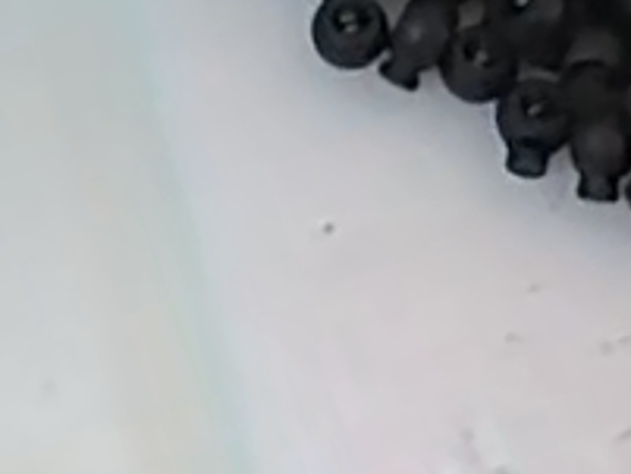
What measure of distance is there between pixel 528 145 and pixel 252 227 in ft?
0.21

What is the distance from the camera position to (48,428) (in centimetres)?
38.9

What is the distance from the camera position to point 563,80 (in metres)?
0.40

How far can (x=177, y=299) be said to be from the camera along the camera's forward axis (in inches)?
15.64

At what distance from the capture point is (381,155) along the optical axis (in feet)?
1.33

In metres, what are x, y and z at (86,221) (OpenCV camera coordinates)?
(-0.052, -0.004, 0.406)

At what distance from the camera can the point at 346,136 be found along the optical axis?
0.41 metres

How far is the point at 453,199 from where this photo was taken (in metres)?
0.40

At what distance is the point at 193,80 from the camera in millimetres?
414

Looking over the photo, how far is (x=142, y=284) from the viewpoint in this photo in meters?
0.40

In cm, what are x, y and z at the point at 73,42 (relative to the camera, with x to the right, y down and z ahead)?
(-5.7, -4.6, 42.0)

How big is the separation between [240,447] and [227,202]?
5.7 cm

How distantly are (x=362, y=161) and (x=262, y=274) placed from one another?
35mm

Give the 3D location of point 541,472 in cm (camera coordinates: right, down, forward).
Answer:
(4.9, 5.1, 38.2)

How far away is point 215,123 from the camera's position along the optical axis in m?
0.41

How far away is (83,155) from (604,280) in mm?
123

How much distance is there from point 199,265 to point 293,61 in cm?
5.4
